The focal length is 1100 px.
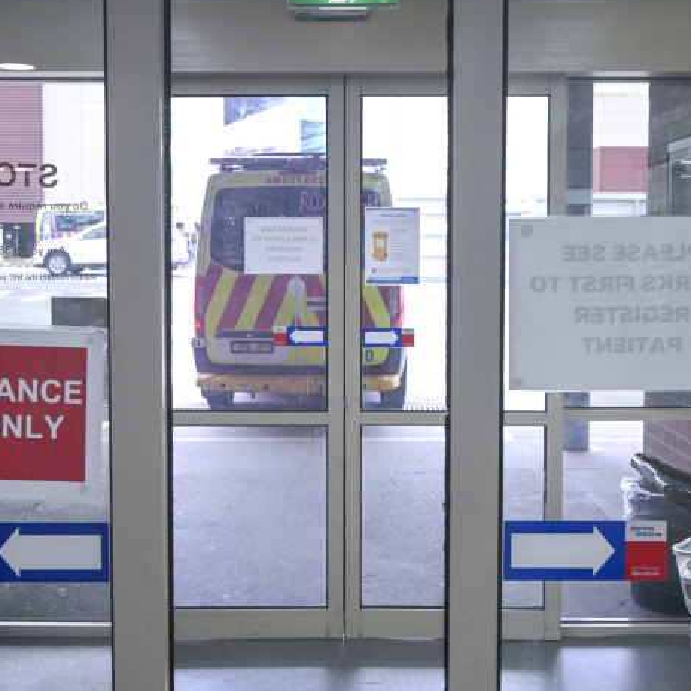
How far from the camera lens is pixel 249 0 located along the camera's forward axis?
427 centimetres

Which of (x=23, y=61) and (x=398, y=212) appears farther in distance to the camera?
(x=398, y=212)

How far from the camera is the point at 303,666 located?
4290mm

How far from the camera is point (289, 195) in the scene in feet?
14.9

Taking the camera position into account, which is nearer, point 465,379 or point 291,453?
point 465,379

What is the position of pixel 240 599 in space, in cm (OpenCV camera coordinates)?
(-45, 108, 468)

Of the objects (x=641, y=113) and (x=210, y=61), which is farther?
(x=210, y=61)

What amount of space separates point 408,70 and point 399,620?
7.29ft

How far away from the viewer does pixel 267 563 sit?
492 centimetres

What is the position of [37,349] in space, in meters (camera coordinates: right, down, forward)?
(-0.59, 0.01, 2.14)

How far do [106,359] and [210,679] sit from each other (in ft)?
7.74

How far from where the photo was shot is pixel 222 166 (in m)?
4.53

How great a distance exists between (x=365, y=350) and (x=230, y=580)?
1200 mm

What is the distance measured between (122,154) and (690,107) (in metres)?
1.13

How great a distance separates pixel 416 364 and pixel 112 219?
2630 millimetres

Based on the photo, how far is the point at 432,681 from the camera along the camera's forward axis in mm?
4133

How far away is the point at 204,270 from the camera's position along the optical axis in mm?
4580

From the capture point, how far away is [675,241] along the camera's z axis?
6.85ft

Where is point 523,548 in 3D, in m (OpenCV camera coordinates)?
(0.35, 0.40, 2.16)

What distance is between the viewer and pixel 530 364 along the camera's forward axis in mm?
2108

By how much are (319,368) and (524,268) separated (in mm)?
2555
